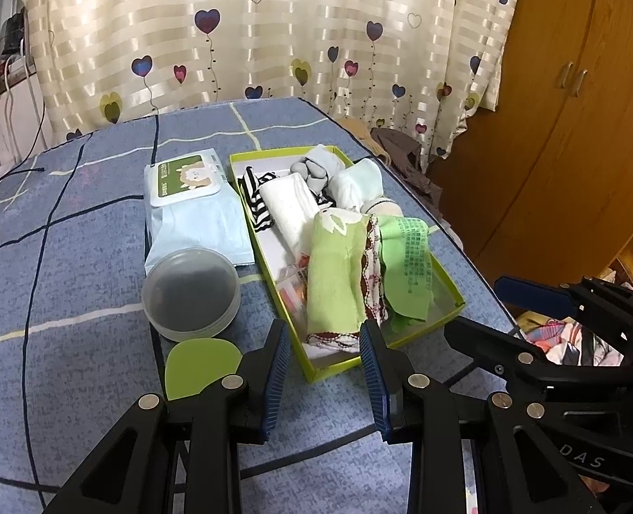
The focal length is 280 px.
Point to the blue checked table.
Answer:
[49,270]

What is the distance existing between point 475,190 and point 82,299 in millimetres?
1125

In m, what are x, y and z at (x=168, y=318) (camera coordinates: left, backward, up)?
(0.093, -0.157, -0.039)

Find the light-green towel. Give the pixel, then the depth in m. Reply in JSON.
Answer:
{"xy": [330, 279], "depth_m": 0.192}

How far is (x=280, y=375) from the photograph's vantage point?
9.4 centimetres

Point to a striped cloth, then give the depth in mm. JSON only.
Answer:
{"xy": [255, 201], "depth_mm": 288}

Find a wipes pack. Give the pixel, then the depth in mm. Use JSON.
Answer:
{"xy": [191, 206], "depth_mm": 209}

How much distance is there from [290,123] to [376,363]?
49.5 centimetres

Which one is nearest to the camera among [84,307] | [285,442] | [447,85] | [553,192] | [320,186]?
[285,442]

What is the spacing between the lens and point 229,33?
467 millimetres

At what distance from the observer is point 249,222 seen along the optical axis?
25.4 centimetres

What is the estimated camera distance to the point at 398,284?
219 mm

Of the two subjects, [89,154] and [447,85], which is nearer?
[89,154]

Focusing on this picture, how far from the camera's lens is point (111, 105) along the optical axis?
422 mm

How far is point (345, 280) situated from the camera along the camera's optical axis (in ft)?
0.631

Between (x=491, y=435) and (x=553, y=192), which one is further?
(x=553, y=192)

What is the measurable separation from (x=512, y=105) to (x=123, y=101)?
43.23 inches

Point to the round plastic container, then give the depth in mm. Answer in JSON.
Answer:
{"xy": [191, 293], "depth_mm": 172}

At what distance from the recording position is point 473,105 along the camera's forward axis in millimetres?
746

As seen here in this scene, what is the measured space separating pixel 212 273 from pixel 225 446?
14.3 centimetres

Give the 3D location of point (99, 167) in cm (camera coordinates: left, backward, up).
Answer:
(35.5, -34.0, 14.5)

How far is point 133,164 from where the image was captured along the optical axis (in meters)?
0.353
